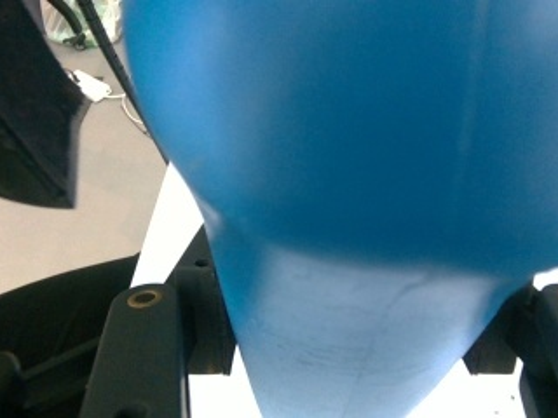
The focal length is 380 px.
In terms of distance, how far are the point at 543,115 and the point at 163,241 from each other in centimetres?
35.0

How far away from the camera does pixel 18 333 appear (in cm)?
37.9

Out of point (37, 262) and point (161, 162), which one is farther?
point (161, 162)

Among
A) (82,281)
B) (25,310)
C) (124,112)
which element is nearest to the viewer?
(25,310)

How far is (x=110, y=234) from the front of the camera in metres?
1.195

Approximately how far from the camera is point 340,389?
0.075m

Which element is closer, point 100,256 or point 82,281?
point 82,281

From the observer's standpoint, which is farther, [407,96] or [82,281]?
[82,281]

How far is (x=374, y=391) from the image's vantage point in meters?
0.075

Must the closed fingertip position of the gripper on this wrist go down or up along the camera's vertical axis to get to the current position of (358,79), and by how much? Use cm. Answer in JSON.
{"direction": "up", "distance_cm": 1.8}

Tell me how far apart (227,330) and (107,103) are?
5.737 feet

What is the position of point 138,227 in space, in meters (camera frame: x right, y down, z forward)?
(-0.436, 0.057, 1.207)

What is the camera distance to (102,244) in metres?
1.172

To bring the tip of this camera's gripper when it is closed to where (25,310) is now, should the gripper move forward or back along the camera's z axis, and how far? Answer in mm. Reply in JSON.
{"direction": "forward", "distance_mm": 285}

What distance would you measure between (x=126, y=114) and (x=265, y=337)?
5.468 ft

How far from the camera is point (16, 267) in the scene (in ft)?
3.726

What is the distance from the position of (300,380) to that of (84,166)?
1.496 metres

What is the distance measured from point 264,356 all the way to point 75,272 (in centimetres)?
44.5

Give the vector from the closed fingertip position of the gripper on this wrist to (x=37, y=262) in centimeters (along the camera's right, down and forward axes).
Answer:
(-72.1, 15.0, 103.2)

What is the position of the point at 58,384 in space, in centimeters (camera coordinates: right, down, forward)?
(-3.6, 2.9, 6.3)

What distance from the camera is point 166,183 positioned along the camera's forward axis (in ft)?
1.316

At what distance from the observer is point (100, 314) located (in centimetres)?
40.2

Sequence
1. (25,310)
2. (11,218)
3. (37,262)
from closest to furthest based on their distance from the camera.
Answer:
(25,310)
(37,262)
(11,218)

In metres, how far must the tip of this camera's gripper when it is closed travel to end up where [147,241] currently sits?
0.280

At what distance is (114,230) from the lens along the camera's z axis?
1204mm

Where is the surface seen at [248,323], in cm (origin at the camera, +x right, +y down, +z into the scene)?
(-0.5, 2.0, 6.6)

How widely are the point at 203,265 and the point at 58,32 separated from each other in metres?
2.253
